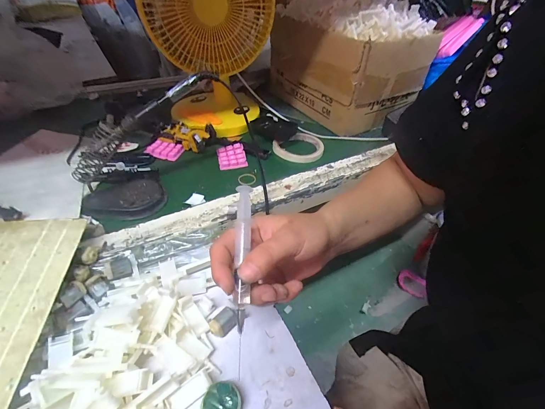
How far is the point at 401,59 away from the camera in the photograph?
53.1cm

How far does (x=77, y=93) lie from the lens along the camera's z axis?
2.269 feet

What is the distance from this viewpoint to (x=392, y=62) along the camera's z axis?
52.4cm

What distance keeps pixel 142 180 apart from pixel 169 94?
0.151 meters

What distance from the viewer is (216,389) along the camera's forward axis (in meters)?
0.241

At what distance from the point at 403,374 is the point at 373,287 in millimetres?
813

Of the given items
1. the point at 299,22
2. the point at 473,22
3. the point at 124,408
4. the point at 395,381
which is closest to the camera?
the point at 124,408

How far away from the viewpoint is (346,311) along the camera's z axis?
1034mm

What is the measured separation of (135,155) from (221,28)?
0.266m

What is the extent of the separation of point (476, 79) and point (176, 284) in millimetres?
338

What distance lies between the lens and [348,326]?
1.002m

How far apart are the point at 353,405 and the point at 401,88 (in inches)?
22.65

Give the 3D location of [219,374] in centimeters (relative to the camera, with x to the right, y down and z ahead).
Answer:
(-5.0, 16.2, 26.6)

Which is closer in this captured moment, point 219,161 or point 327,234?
point 327,234

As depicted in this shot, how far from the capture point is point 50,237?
0.316 m

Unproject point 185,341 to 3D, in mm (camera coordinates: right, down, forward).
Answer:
(-84, 134, 272)

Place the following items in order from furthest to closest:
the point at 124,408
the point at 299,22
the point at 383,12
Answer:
the point at 299,22
the point at 383,12
the point at 124,408

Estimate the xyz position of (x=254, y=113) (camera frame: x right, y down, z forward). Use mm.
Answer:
(-40, -201, 618)

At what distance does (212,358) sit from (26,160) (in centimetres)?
49.2

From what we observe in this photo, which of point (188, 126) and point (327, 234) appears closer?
point (327, 234)

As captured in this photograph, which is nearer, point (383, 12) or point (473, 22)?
point (383, 12)

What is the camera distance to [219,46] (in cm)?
49.5

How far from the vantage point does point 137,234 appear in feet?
1.199
